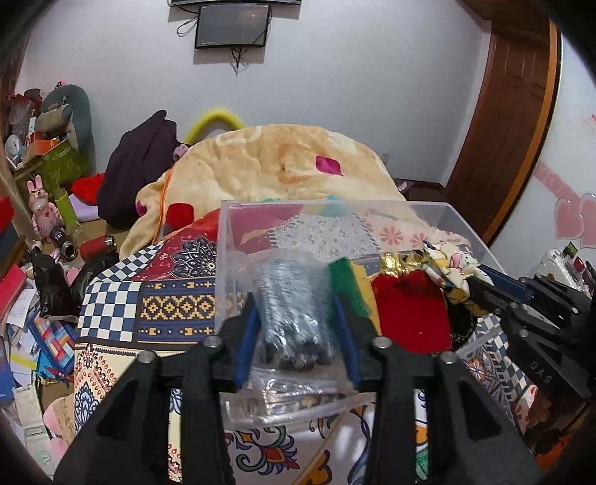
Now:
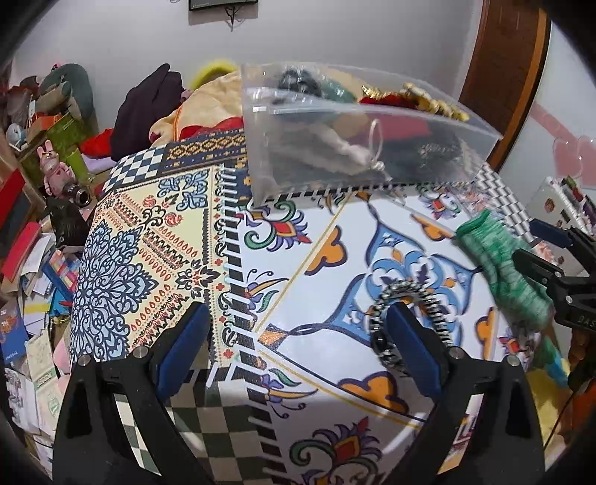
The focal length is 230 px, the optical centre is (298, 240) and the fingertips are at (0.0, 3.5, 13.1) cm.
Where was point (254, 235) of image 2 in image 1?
[245, 458]
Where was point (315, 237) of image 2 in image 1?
[304, 463]
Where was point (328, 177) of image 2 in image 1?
[320, 402]
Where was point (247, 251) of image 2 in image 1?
[239, 472]
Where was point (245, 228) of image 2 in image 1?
[236, 450]
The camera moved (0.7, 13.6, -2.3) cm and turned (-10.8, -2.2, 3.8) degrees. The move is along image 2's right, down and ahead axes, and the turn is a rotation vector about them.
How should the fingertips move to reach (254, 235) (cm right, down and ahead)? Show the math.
Same point in image 1: (245, 458)
Lens distortion: too large to triangulate
Estimated depth ~ 15.3 cm
Right of the camera = (x - centre x) * depth / focal length = (254 - 298) * 15.3 / 230 = -2.9 cm
Down from the camera = (y - centre y) * depth / focal length = (235 - 240) * 15.3 / 230 = -0.3 cm
From the fingertips = (right, down, depth) - fingertips = (-2.9, -0.3, 15.3) - (0.0, 3.5, 13.1) = (-2.9, -3.8, 2.2) cm
Between the fingers? no
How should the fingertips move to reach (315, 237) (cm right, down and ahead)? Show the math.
Same point in image 1: (304, 463)
Lens distortion: too large to triangulate
Estimated depth ~ 15.3 cm
Right of the camera = (x - centre x) * depth / focal length = (315 - 298) * 15.3 / 230 = 1.1 cm
Down from the camera = (y - centre y) * depth / focal length = (237 - 240) * 15.3 / 230 = -0.2 cm
From the fingertips = (right, down, depth) - fingertips = (1.1, -0.2, 15.3) - (0.0, 3.5, 13.1) = (1.1, -3.7, 2.2) cm
Between the fingers? no
